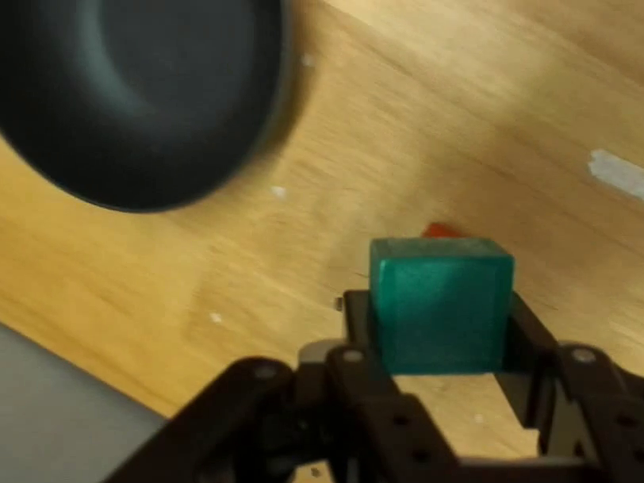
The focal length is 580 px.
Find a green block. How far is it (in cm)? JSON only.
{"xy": [443, 312], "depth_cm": 14.9}
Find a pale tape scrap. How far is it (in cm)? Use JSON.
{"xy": [632, 178], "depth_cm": 28.3}
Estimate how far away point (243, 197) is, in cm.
33.8
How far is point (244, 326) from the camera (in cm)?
37.0
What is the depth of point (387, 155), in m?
0.308
